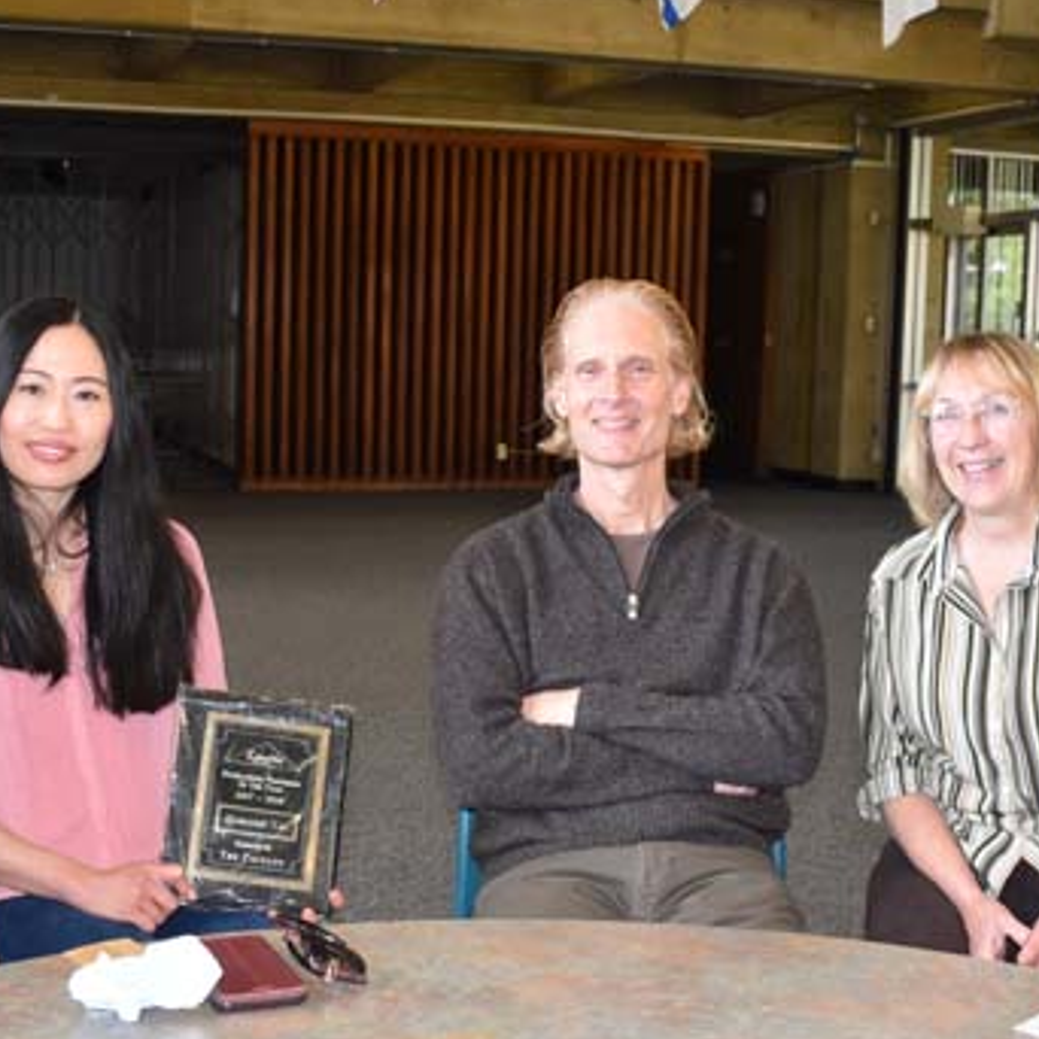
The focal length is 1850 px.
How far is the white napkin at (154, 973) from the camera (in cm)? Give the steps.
Edge pixels: (70, 997), (220, 965)
Real size: about 12.6 cm
Size in pixels = sqrt((220 - 70)^2 + (997 - 965)^2) = 153 px
Distance from the camera = focal length * real size / size in pixels = 1850 * 12.6 / 153 = 152.4 cm
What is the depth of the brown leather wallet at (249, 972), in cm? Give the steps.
Edge pixels: (210, 992), (310, 992)
Real size: about 8.4 cm
Size in pixels = 310 - 210 = 100 px
Distance from the camera = focal length * real size / size in pixels = 1850 * 8.4 / 100 = 155.4 cm
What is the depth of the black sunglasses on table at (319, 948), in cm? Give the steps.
Edge pixels: (277, 912), (362, 984)
Real size: about 9.8 cm
Size in pixels = sqrt((362 - 277)^2 + (984 - 912)^2) = 111 px
Distance from the camera = focal length * real size / size in pixels = 1850 * 9.8 / 111 = 163.3 cm
